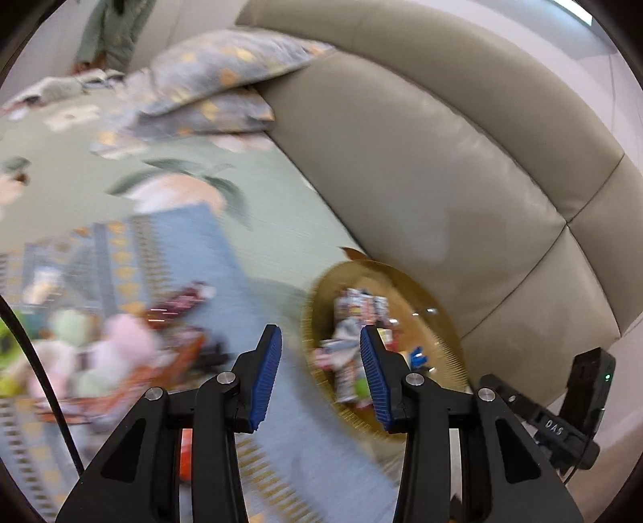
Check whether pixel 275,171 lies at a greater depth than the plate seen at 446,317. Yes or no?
yes
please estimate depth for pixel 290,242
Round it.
Along the camera's viewing axis, pixel 290,242 is 41 centimeters out.
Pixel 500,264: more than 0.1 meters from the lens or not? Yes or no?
yes
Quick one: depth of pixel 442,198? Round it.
The range from the camera to pixel 442,198 is 39 centimeters.
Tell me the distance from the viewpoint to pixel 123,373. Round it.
Pixel 123,373 is at a depth of 15 centimeters.
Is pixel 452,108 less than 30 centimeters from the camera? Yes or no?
no
